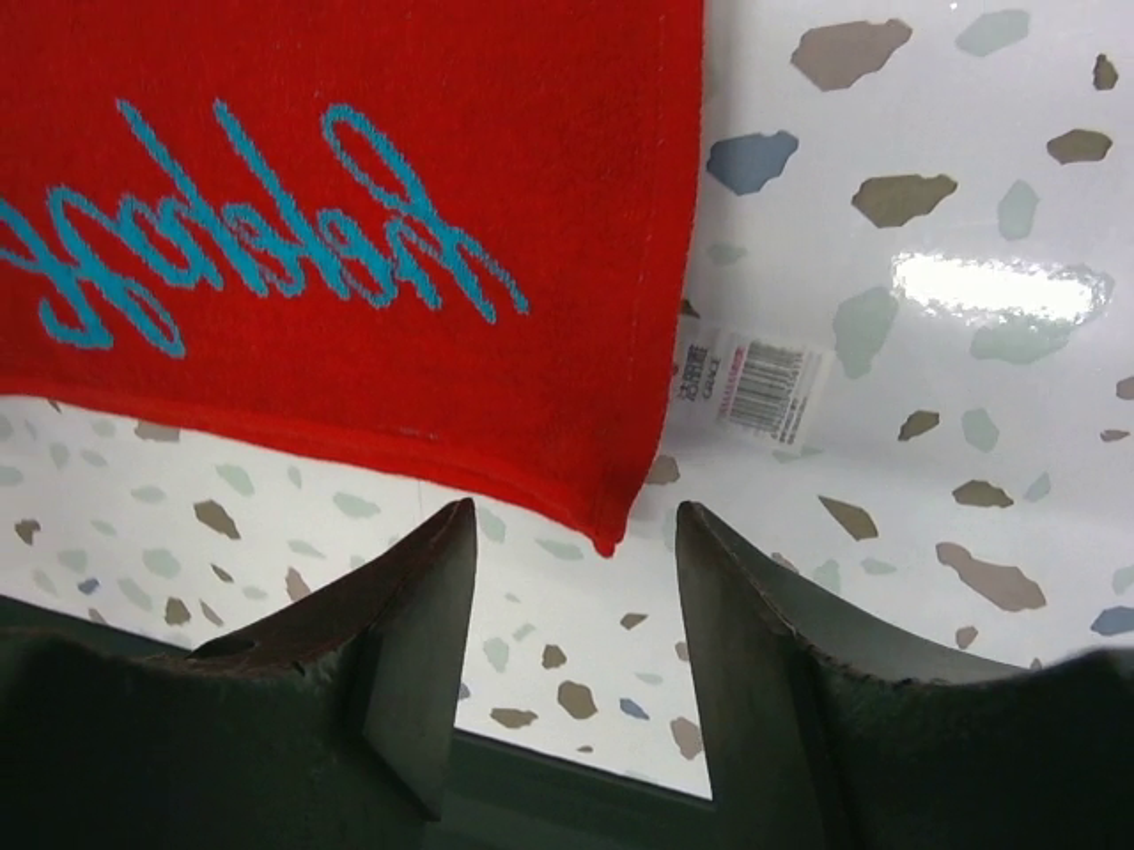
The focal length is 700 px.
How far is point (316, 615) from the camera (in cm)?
8.6
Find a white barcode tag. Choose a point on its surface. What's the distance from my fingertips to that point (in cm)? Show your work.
Where the fingertips would meet: pixel (574, 519), depth ≈ 14.9 cm
White barcode tag: pixel (741, 385), depth ≈ 17.4 cm
Ahead = object depth - fingertip depth = 17.4 - 14.9 = 2.5 cm
Right of the fingertips ≈ 4.1 cm
Down from the fingertips ≈ -3.1 cm
Distance = √(ahead² + right² + down²) = √(2.5² + 4.1² + (-3.1)²) = 5.7 cm
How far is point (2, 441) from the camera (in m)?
0.270
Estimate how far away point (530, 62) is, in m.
0.145
